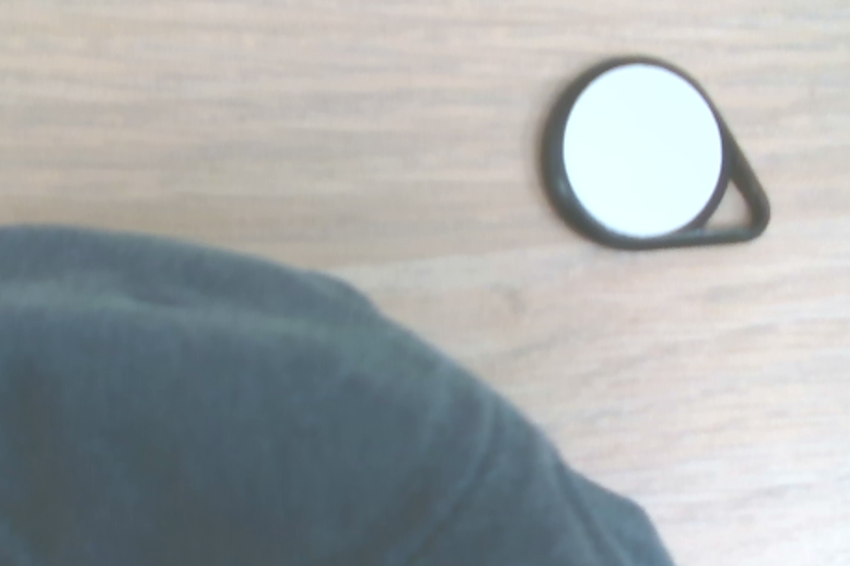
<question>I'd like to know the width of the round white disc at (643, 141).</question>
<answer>about 0.029 m</answer>
